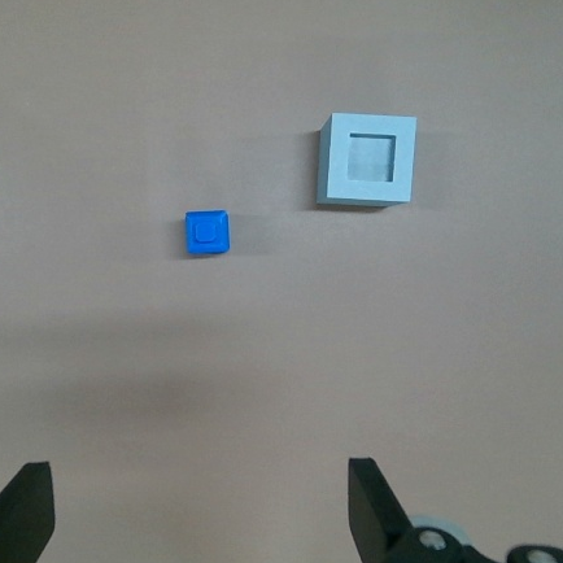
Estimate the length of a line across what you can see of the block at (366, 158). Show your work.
Actual size ≈ 9.7 cm
Opposite edges: (364, 205), (369, 114)
Apparent size = √((369 − 364)² + (205 − 114)²) = 91 px
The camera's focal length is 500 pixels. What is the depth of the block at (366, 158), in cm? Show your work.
Depth = focal length × actual size / apparent size = 500 × 9.7 / 91 = 53.3 cm
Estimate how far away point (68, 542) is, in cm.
65.4
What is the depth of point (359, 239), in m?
0.622
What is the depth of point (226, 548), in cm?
65.3
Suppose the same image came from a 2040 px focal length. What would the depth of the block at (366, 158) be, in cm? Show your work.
Depth = focal length × actual size / apparent size = 2040 × 9.7 / 91 = 217.5 cm
